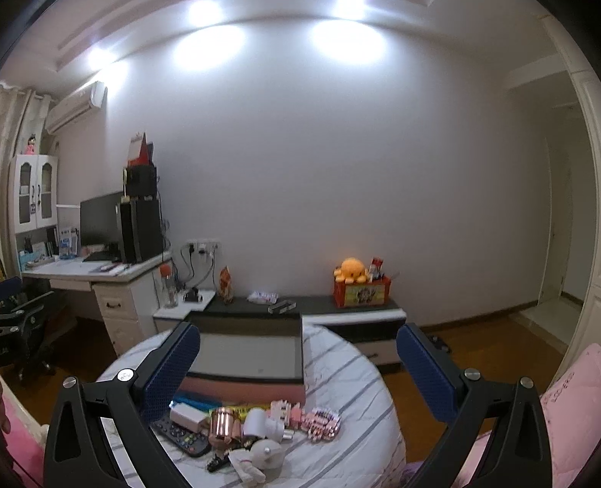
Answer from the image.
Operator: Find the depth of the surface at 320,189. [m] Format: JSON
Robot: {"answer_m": 1.42}
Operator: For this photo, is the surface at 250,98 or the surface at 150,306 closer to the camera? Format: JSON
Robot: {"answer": "surface at 150,306"}
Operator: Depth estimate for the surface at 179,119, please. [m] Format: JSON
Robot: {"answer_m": 1.29}
